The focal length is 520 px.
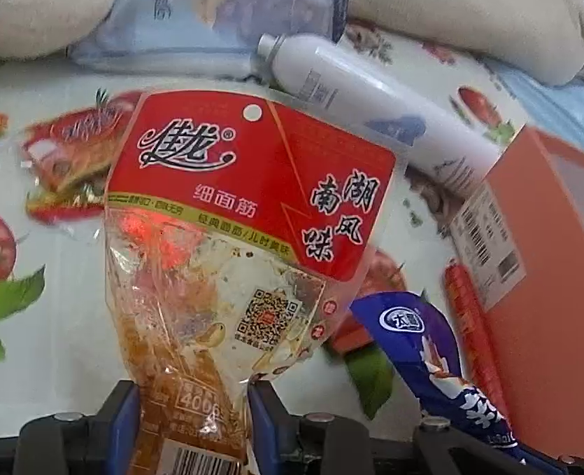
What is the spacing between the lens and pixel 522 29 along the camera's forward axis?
0.703 meters

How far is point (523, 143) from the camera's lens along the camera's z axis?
1.180 ft

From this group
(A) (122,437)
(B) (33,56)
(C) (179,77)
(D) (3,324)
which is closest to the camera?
(A) (122,437)

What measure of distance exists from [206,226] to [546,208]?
0.868 feet

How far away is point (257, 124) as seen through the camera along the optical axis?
0.164 metres

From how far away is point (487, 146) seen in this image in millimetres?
436

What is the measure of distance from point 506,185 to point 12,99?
366mm

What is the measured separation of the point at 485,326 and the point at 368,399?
0.113 m

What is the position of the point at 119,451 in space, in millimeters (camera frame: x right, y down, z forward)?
(-36, 46, 101)

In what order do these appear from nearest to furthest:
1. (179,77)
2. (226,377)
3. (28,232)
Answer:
1. (226,377)
2. (28,232)
3. (179,77)

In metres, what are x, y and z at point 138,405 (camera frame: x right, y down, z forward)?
(-0.040, 0.045, 0.131)

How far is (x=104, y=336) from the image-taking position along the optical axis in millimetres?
253

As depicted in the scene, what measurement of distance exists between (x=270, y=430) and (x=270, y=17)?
0.398m

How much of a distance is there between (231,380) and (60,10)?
0.965 ft

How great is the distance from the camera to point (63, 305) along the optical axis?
254 millimetres

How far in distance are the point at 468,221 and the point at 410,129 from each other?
8.8cm

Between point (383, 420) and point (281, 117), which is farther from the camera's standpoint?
point (383, 420)

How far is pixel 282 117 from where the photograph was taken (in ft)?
0.542

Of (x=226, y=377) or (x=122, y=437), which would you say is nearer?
(x=122, y=437)

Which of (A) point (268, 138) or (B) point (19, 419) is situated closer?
(A) point (268, 138)

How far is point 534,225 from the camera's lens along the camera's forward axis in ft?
1.111

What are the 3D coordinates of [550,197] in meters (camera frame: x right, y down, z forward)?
(0.178, -0.029, 0.326)

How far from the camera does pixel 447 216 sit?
1.471ft
